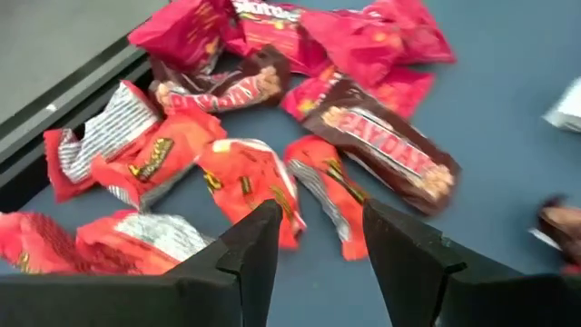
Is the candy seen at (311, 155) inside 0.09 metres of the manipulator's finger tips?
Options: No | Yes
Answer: Yes
